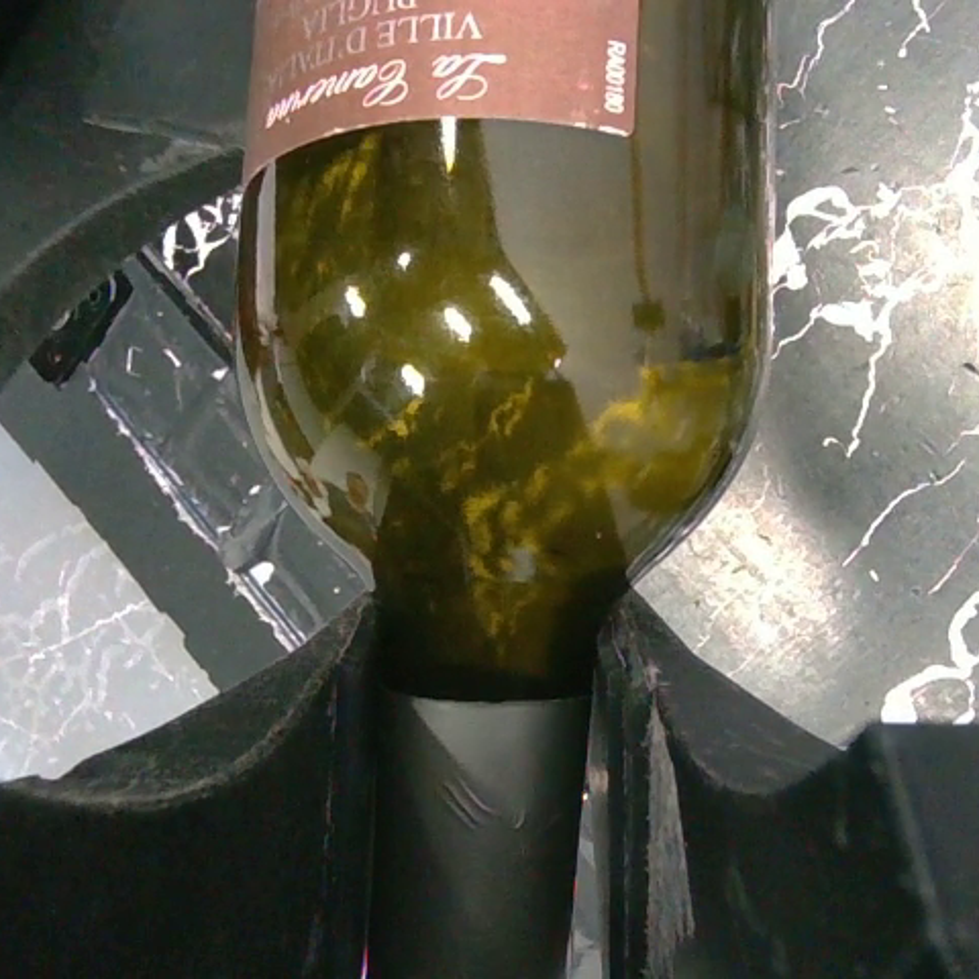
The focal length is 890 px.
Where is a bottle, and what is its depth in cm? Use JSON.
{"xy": [504, 223], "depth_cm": 9.9}
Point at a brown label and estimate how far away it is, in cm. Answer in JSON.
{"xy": [368, 62], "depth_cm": 9.8}
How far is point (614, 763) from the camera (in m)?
0.10
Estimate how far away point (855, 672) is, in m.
0.32
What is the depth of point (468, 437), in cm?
10.4
